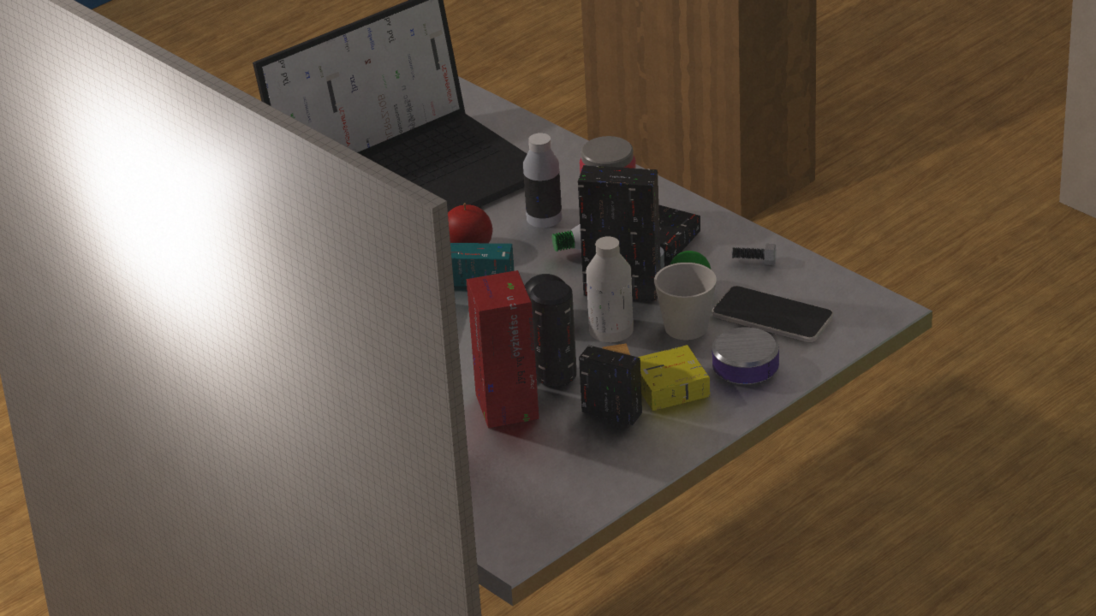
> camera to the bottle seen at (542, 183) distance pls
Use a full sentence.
In camera coordinates, the bottle seen at (542, 183) has a depth of 377 cm.
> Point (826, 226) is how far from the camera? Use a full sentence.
The estimated depth of point (826, 226) from the camera is 515 cm.
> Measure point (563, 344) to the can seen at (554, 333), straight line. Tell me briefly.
Point (563, 344) and the can seen at (554, 333) are 2 cm apart.
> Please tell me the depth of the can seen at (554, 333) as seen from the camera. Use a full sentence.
From the look of it, the can seen at (554, 333) is 346 cm from the camera.
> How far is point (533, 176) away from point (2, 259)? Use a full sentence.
Measured point to point, point (533, 176) and point (2, 259) are 72 cm apart.
